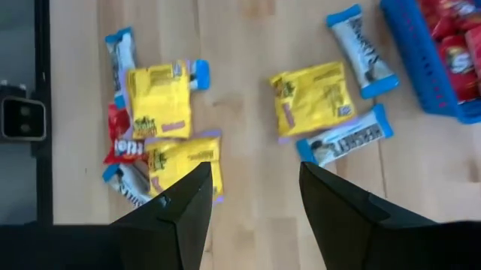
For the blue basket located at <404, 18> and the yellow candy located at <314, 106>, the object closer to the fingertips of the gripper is the yellow candy.
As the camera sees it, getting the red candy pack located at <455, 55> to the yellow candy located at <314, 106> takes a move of 4 in to the left, 2 in down and 1 in forward.
